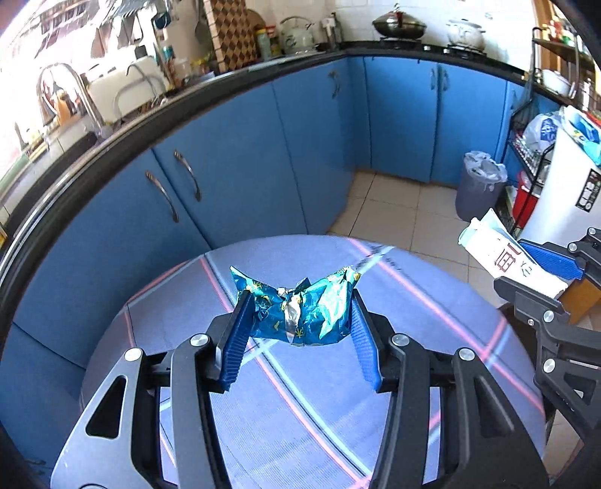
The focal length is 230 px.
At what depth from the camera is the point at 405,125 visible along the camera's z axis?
1031mm

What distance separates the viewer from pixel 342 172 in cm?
106.8

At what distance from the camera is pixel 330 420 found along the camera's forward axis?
0.151m

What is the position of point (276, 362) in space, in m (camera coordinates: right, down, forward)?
(-0.022, 0.112, 0.196)

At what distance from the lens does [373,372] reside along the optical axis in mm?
68

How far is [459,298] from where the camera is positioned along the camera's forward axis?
7.67 inches

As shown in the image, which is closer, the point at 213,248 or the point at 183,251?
the point at 183,251

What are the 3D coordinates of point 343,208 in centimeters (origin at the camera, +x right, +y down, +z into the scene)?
(23.5, -17.9, 122.0)

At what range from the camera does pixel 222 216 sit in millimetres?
494

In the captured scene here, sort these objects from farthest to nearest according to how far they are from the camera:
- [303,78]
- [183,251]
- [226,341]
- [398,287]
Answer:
[303,78] → [183,251] → [398,287] → [226,341]

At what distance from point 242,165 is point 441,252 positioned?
2.997 ft

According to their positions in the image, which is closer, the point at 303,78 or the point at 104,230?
the point at 104,230

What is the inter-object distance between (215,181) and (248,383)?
0.390 meters

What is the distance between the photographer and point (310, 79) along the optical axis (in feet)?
2.063

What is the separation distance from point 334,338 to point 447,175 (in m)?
1.380

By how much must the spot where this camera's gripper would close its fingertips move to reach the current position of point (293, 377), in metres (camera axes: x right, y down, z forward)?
(-0.005, 0.087, 0.053)

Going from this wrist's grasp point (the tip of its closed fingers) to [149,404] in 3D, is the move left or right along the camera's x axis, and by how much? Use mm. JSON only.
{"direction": "left", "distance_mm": 50}

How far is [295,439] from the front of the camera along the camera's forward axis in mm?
143

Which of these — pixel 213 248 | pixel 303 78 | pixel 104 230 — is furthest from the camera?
pixel 303 78

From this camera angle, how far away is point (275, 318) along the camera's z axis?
0.110 metres

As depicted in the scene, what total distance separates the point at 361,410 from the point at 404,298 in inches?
4.58

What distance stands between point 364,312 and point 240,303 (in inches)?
2.21

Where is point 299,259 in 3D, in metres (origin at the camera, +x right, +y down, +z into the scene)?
(0.000, 0.020, 0.270)

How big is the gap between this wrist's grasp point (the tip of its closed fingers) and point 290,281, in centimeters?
12.3

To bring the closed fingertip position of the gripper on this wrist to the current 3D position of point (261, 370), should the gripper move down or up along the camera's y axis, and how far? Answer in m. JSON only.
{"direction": "down", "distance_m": 0.085}

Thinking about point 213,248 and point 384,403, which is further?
point 213,248

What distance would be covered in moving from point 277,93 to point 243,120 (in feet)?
0.530
